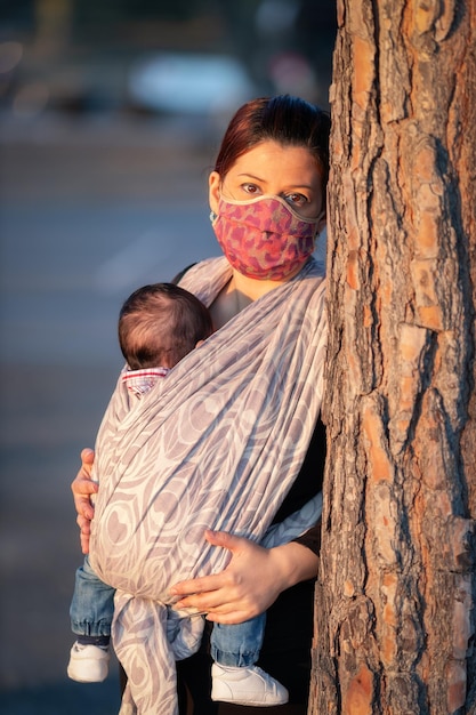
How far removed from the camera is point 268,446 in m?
4.80

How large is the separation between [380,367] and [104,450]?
923 millimetres

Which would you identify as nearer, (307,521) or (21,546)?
(307,521)

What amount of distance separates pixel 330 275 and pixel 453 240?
0.50m

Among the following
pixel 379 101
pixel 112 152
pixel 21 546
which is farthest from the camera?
pixel 112 152

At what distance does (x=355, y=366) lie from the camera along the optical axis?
450cm

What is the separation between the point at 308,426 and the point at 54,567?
23.2ft

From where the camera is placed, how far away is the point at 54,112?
68687mm

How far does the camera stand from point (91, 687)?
31.3 ft

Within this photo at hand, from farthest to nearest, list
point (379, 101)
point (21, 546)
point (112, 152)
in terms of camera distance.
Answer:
point (112, 152) → point (21, 546) → point (379, 101)

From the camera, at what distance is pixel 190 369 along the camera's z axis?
5004 mm

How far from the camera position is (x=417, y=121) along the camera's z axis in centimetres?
420

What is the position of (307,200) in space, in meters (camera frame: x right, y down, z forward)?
(0.16, -0.36, 5.33)

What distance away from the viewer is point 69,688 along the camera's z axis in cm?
955

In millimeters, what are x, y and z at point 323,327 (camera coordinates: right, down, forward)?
(182, -64, 4973)

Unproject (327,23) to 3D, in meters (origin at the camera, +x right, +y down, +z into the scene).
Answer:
(2.66, -9.98, 70.00)

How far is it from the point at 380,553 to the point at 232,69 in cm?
6751

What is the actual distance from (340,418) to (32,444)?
10624 mm

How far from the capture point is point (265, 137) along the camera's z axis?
5.26 m

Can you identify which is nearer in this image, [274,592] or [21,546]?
[274,592]

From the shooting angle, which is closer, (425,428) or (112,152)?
(425,428)

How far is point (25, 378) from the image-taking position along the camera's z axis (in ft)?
59.8

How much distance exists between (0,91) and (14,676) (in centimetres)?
6211
